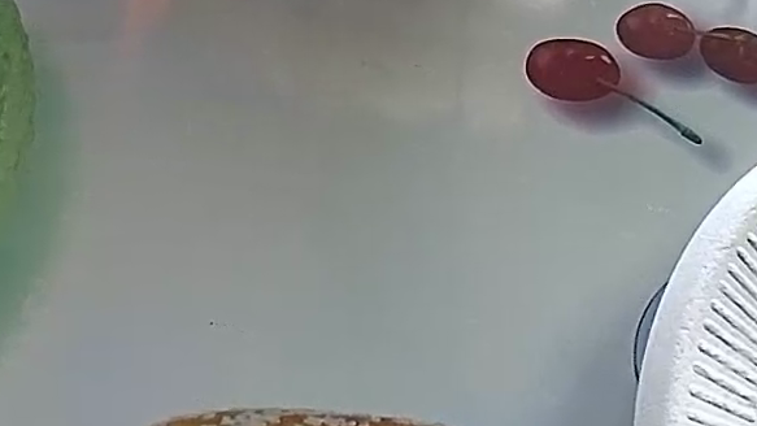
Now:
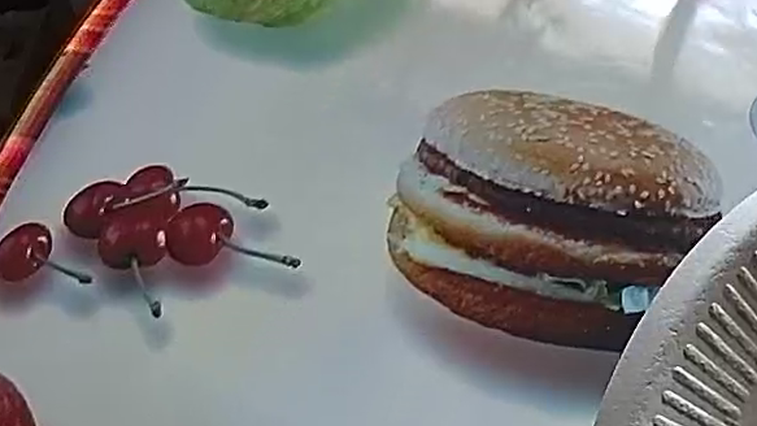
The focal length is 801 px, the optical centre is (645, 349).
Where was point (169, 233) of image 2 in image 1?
out of view
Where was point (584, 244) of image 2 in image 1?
out of view
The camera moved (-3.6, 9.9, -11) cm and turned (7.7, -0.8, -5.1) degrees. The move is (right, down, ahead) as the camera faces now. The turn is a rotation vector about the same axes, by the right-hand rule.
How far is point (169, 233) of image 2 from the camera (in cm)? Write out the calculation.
Same point in image 1: out of view, so can't triangulate
Depth by eye ≈ 17.7 cm
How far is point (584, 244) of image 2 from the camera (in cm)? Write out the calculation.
Same point in image 1: out of view, so can't triangulate
Depth by eye ≈ 21.5 cm
